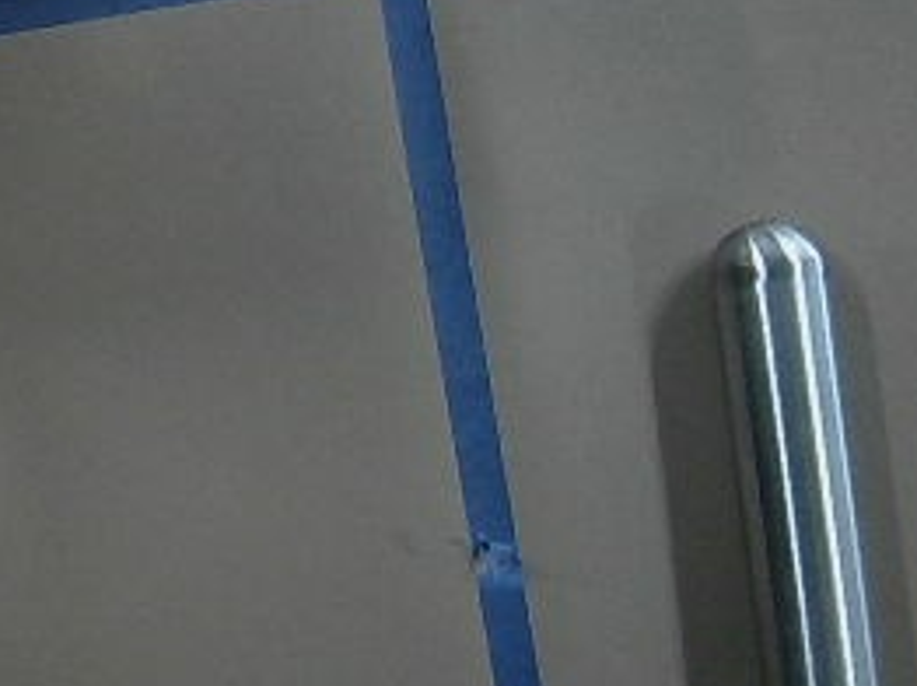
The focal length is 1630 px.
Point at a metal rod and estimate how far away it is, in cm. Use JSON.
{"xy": [782, 362], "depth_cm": 33.2}
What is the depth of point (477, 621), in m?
0.349
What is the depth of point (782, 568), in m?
0.336
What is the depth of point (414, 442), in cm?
34.8
